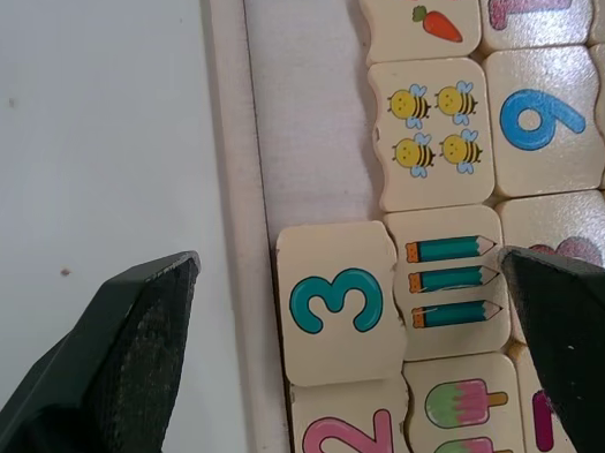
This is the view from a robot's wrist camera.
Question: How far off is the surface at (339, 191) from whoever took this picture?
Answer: 10.9 cm

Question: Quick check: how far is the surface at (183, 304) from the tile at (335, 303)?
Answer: 3.4 cm

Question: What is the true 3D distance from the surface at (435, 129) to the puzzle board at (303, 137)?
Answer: 3.1 cm

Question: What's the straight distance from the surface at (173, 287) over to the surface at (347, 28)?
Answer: 7.3 cm

